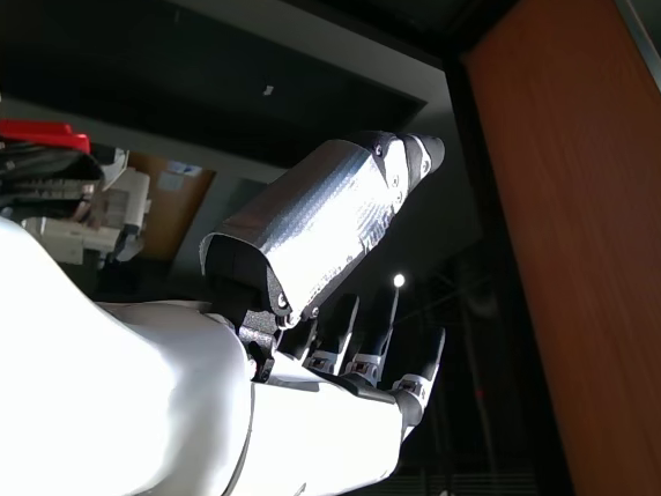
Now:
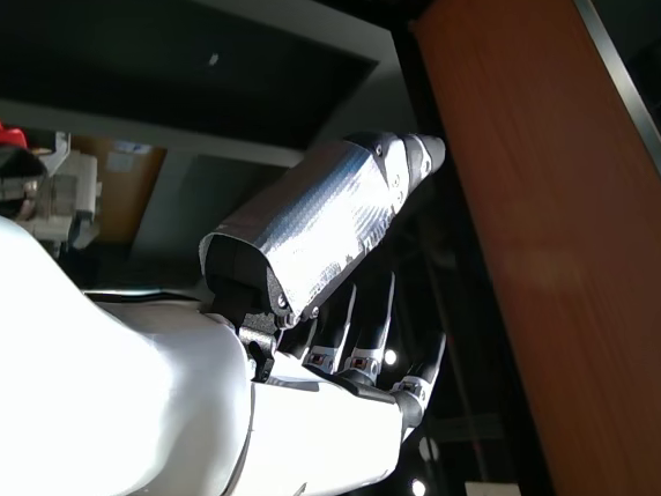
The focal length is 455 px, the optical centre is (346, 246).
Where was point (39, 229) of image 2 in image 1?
[88, 238]
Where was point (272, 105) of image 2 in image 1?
[319, 137]
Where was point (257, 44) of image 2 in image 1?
[311, 78]
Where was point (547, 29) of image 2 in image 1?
[600, 59]
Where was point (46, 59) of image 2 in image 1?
[117, 81]
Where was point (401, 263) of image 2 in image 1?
[434, 305]
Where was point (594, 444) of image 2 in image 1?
[634, 490]
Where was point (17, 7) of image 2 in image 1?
[99, 33]
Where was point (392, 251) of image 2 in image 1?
[426, 292]
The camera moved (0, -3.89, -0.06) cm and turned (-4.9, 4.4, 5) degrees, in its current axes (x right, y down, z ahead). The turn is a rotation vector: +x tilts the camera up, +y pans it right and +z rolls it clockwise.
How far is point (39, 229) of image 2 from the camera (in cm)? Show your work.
Same point in image 1: (88, 238)
Lens distortion: small
Without the rotation = (88, 238) rotated by (4.9, -4.4, -5) degrees = (37, 223)
Shift in y = 223 − 229 = -6 px, too small to triangulate
Depth ≈ 346.8 cm
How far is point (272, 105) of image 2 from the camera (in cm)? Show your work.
Same point in image 1: (319, 137)
Lens distortion: small
Without the rotation = (319, 137) rotated by (4.9, -4.4, -5) degrees = (271, 98)
Shift in y = 98 − 105 = -7 px, too small to triangulate
Depth ≈ 287.9 cm
